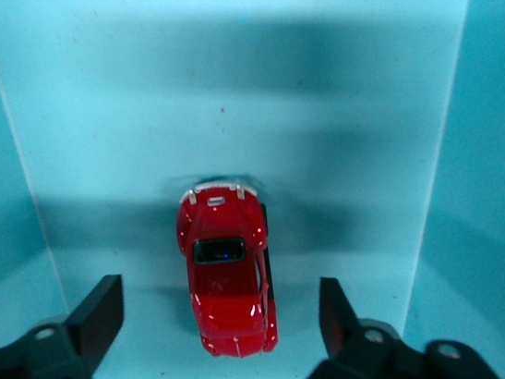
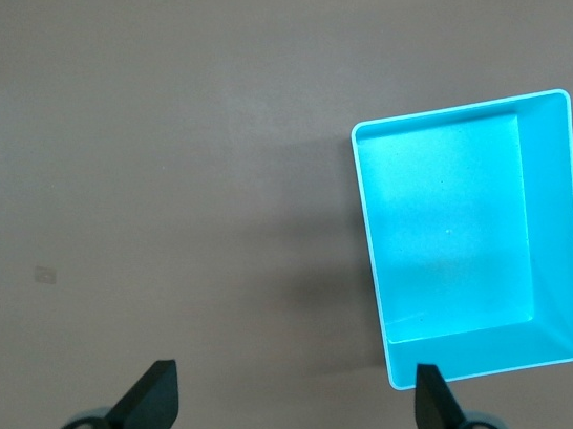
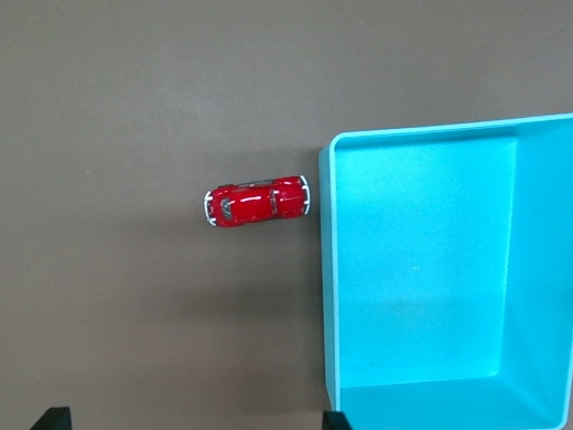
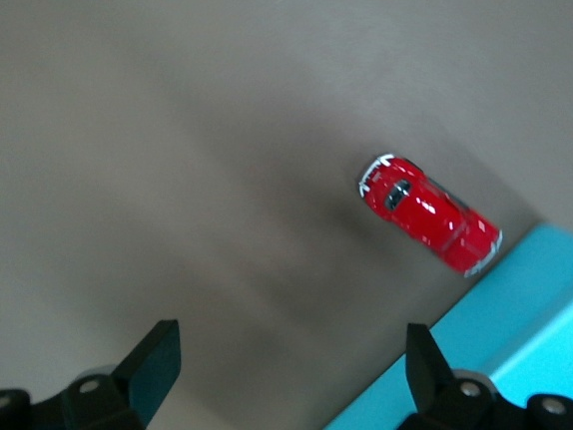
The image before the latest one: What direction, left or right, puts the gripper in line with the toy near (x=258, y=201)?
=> right
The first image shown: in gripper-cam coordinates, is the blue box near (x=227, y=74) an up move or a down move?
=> up
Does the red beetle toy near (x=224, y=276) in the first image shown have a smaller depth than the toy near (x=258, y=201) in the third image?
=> yep
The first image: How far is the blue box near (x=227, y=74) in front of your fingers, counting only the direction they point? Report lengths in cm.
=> 2cm
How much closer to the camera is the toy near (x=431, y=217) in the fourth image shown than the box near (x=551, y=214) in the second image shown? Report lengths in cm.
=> 23cm
